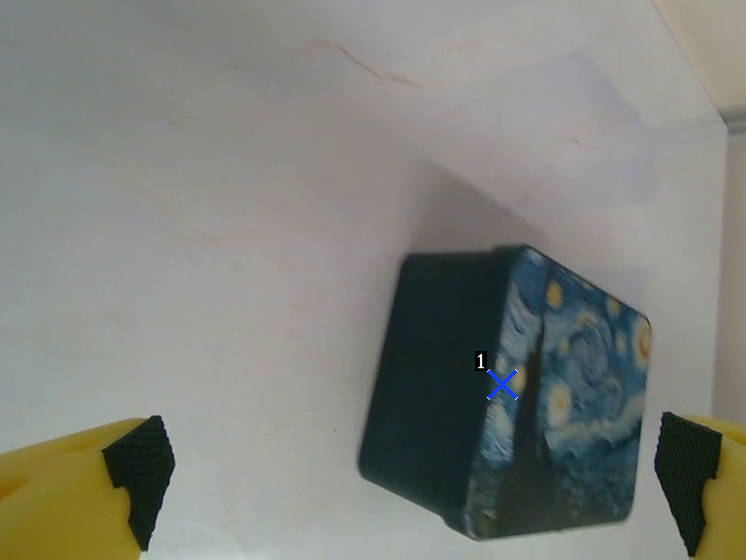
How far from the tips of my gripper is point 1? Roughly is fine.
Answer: 127 mm
